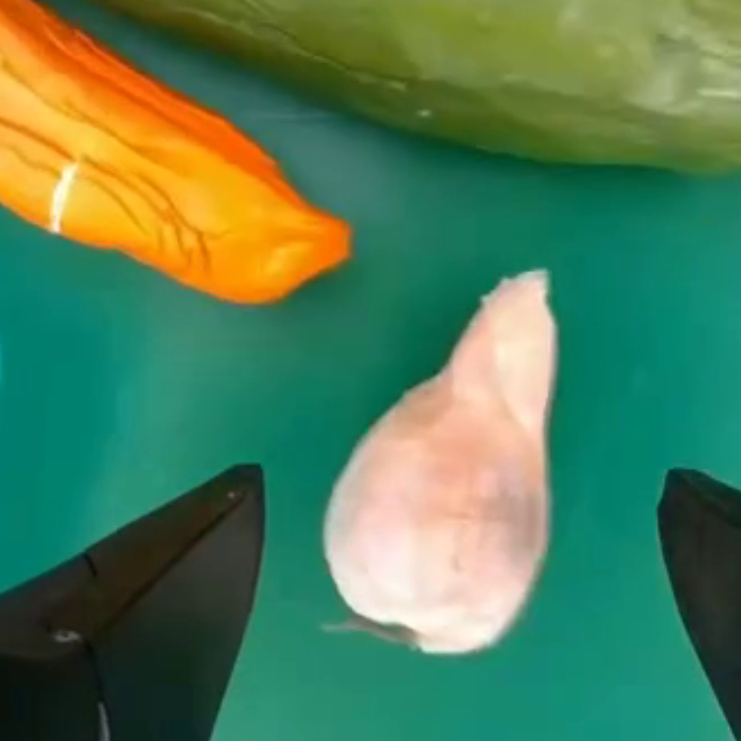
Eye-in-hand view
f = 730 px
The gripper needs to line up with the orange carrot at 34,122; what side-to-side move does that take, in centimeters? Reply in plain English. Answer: The TCP must translate sideways to align with the orange carrot at 34,122, by 7.4 centimeters left.
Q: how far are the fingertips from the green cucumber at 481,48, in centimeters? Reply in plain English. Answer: Measured at the fingertips, my distance to the green cucumber at 481,48 is 7.4 centimeters.
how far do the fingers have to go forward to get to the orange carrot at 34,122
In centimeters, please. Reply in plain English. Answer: The remaining forward travel before the fingers are even with the orange carrot at 34,122 is 4.7 centimeters.
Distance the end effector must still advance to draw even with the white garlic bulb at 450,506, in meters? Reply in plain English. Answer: Along the gripper's pointing direction, the white garlic bulb at 450,506 lies ahead of the fingertips by 0.022 meters.
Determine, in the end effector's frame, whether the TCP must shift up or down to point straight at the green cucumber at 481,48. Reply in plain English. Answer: In the tool frame, the vertical direction toward the green cucumber at 481,48 is up.
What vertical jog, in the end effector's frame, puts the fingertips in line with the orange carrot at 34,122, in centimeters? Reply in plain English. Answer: The gripper's vertical error to the orange carrot at 34,122, expressed in its own frame, is 5.4 centimeters up.
